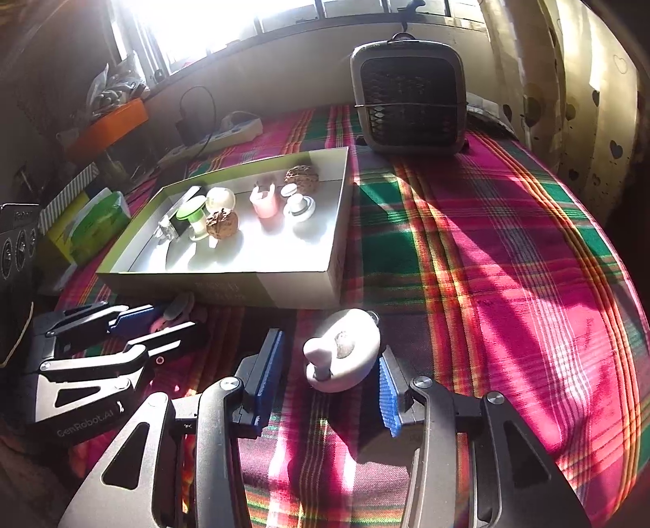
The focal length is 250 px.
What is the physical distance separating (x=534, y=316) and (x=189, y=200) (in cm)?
31.8

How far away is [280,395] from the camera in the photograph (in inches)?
4.67

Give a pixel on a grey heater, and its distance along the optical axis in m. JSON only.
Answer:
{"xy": [410, 97], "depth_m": 0.192}

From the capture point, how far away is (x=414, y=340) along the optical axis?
0.123 meters

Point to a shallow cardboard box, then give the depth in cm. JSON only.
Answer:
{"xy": [260, 284], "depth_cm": 13.2}

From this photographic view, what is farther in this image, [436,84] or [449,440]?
[436,84]

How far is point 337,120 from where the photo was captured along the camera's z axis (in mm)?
388

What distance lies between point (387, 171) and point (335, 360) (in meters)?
0.203

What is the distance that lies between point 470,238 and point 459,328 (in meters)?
0.075

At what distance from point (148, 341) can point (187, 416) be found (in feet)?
0.226

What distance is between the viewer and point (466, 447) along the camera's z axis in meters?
0.080

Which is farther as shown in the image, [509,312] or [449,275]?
[449,275]

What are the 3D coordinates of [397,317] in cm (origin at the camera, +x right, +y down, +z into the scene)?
(4.1, 2.5, 13.4)

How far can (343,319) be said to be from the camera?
10.8 cm

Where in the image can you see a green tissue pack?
(89, 228)

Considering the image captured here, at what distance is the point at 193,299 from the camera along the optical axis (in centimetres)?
15.4

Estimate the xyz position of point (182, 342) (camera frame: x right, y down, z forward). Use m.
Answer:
(-0.081, 0.041, 0.124)

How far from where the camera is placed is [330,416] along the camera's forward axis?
0.107m

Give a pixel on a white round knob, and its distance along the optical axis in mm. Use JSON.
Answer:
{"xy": [345, 355], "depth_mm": 98}

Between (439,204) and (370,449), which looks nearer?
(370,449)

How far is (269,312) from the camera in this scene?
15.4 centimetres
